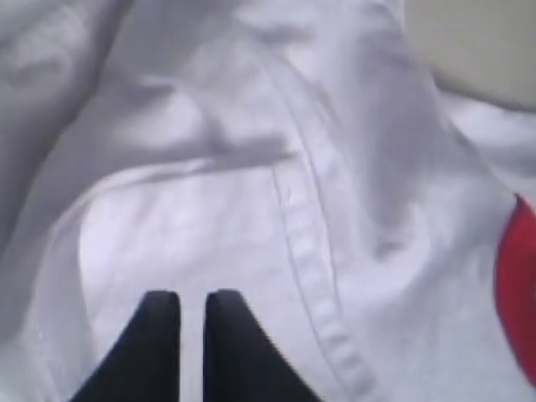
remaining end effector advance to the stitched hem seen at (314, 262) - 3.0 in
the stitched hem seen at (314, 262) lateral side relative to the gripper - right
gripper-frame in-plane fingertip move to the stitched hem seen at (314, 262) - right by 1.5 in, then down by 1.1 in
